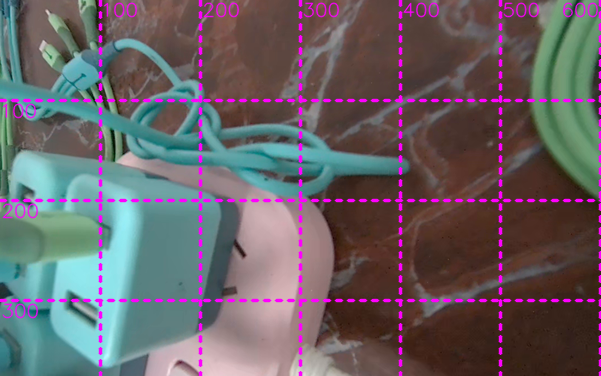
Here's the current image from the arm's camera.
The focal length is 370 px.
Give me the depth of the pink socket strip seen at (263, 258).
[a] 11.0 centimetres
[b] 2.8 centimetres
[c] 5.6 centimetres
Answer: a
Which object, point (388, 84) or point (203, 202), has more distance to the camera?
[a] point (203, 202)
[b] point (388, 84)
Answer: b
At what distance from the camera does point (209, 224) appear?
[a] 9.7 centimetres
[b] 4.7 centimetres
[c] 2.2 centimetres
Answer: a
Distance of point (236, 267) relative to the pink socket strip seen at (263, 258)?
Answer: 0.9 centimetres
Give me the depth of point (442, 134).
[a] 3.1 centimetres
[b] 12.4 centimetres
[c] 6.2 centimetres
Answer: b
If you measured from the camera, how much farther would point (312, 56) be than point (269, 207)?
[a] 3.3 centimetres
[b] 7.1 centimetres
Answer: a
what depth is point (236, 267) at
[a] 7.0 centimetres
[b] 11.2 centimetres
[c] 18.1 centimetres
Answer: b
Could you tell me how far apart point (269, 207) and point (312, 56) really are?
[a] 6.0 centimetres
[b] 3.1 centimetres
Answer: a
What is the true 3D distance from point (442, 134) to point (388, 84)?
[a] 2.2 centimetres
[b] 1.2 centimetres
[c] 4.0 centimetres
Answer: a
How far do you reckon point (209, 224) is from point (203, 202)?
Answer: 0.6 centimetres
